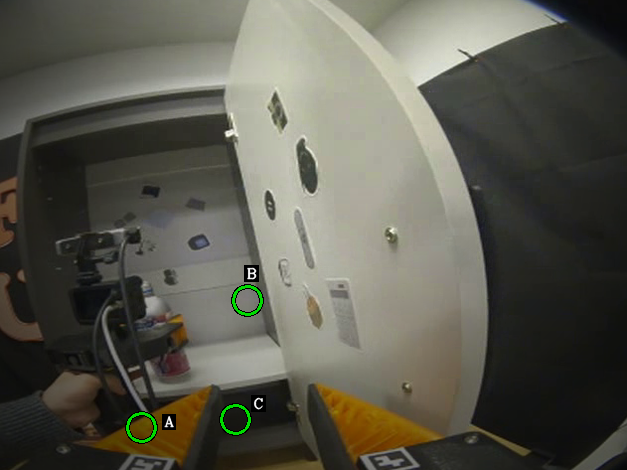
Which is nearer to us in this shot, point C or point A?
Point A is nearer the lens.
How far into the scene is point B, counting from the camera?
Estimated at 84.5 centimeters.
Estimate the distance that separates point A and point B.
Estimated: 78.9 centimeters.
